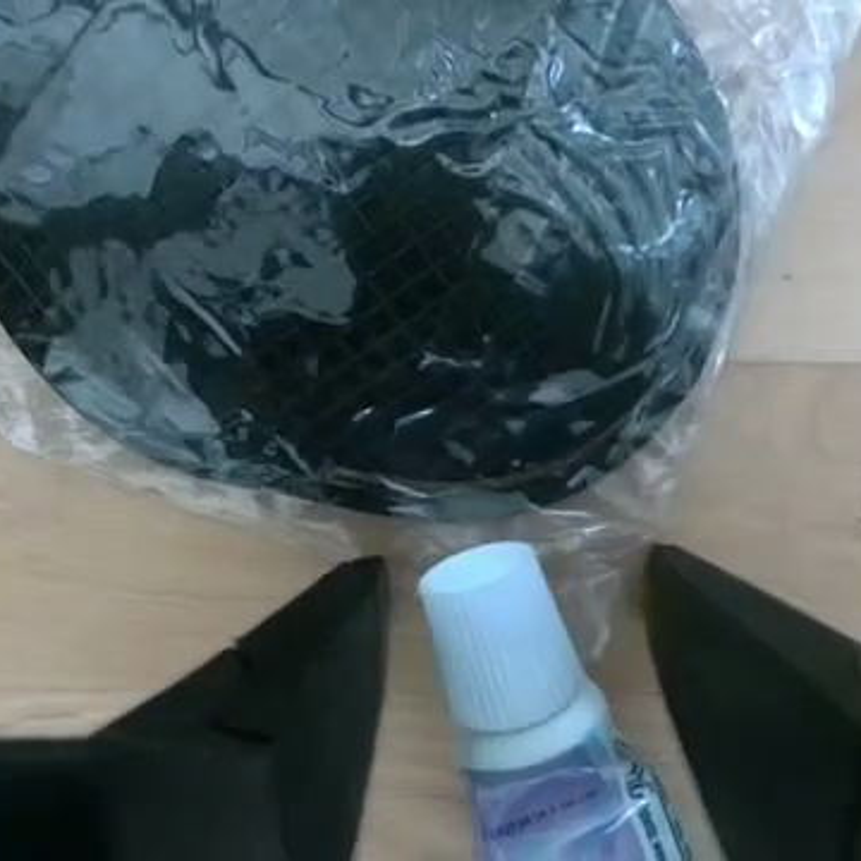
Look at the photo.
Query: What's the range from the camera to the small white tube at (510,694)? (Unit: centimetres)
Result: about 8.7 centimetres
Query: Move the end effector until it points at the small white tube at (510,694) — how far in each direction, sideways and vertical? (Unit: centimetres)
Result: left by 0.2 centimetres and down by 0.2 centimetres
